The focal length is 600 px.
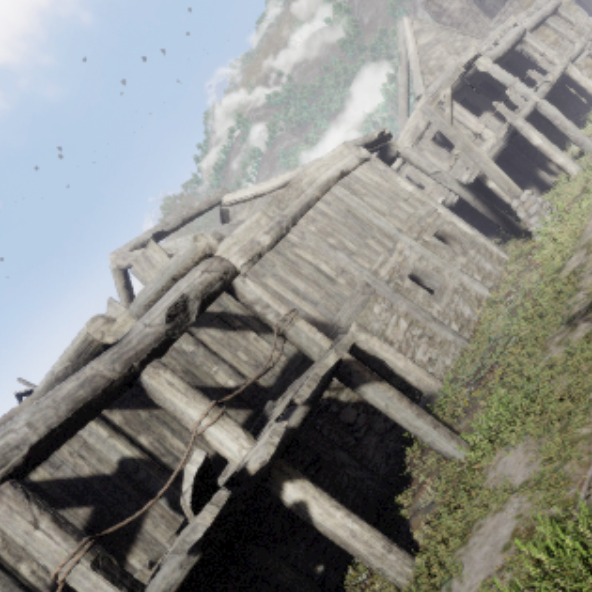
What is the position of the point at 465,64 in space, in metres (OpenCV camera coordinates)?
(6.17, -8.11, 22.08)

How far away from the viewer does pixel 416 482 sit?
32.5ft

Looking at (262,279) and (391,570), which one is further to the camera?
(262,279)

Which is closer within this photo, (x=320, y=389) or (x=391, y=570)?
(x=391, y=570)

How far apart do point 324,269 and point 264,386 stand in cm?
387

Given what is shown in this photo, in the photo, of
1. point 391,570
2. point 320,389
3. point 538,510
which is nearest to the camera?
point 538,510

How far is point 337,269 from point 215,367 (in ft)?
14.8

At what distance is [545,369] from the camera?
319 inches

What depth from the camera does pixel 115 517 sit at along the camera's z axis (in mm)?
8617

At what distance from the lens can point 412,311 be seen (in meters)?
14.2

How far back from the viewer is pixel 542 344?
925 centimetres

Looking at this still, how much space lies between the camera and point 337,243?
1485cm

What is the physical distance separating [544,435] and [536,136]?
15.1 m

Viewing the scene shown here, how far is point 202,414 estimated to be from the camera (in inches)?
300

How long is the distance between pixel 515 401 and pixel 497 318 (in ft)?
19.7

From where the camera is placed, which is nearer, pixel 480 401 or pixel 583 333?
pixel 583 333

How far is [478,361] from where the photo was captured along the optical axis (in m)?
12.1

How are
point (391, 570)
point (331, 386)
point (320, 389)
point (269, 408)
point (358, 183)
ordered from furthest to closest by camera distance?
point (358, 183) > point (331, 386) > point (269, 408) > point (320, 389) > point (391, 570)

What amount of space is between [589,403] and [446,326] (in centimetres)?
777

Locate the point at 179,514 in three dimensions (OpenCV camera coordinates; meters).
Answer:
(-1.71, 3.30, 8.91)

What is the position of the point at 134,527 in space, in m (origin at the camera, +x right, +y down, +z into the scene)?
(-2.29, 3.37, 8.62)

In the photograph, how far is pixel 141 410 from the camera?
987cm

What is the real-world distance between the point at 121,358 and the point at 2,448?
5.59ft
